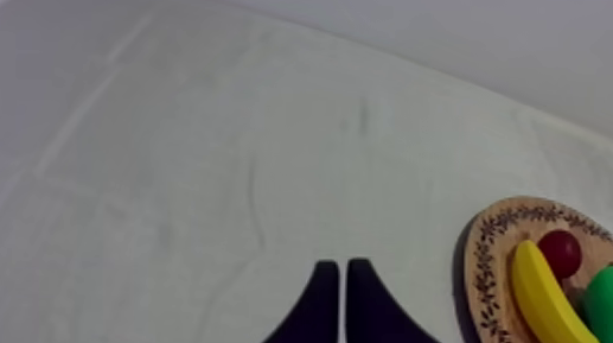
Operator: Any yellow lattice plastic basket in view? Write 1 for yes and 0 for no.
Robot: 0
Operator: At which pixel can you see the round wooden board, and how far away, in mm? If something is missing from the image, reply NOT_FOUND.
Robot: x=487, y=281, 358 mm
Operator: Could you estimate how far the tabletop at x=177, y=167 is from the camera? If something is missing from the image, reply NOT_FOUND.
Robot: 399 mm
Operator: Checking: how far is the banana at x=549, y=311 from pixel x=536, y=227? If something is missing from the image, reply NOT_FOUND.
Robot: 150 mm
